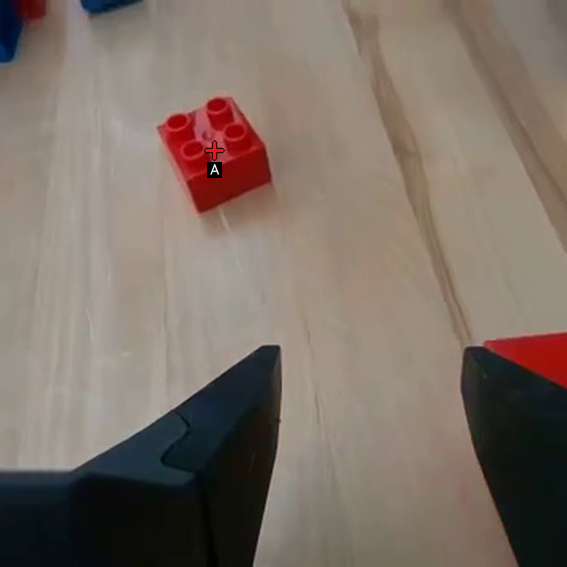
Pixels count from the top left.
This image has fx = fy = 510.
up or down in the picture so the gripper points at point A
up
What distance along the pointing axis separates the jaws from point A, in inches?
3.7
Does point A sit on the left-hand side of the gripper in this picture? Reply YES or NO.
YES
